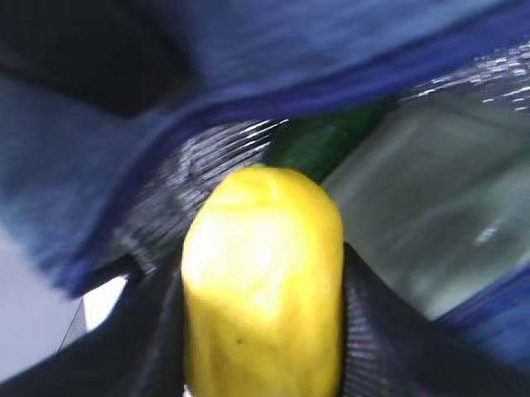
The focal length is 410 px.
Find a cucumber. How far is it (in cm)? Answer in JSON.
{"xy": [319, 141], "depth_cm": 20.7}
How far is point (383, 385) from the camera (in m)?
0.066
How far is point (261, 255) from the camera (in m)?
0.088
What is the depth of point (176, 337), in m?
0.085
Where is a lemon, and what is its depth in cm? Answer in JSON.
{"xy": [263, 282], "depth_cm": 8.6}
